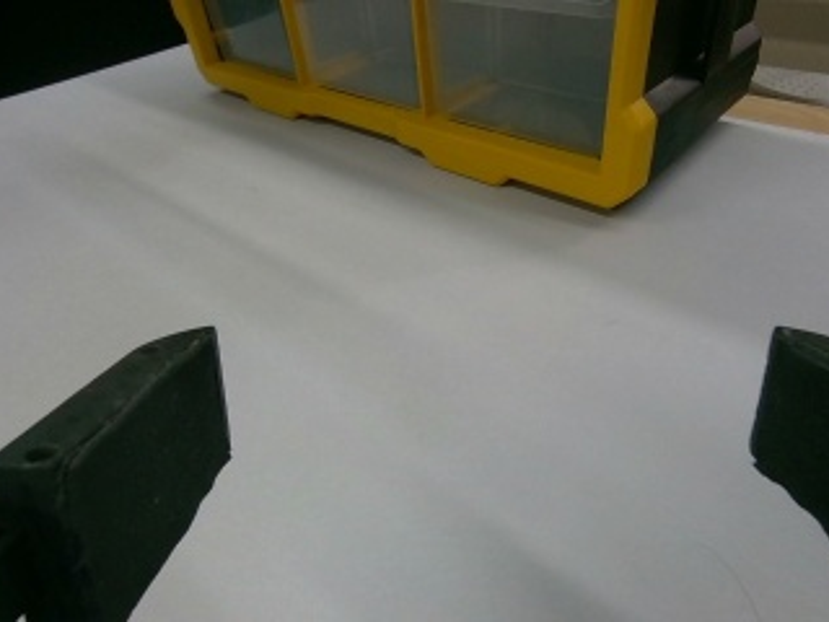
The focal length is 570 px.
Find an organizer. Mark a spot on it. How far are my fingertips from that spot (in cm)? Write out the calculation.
Where the fingertips would meet: at (481, 343), depth ≈ 11.2 cm
Organizer: at (550, 94), depth ≈ 27.2 cm
Forward = object depth - fingertip depth = 27.2 - 11.2 = 16.0 cm
Right of the fingertips ≈ 4.6 cm
Down from the fingertips ≈ -11.1 cm
Distance = √(forward² + right² + down²) = √(16.0² + 4.6² + (-11.1)²) = 20.0 cm
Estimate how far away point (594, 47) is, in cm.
24.4
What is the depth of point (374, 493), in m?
0.171
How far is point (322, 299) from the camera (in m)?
0.247
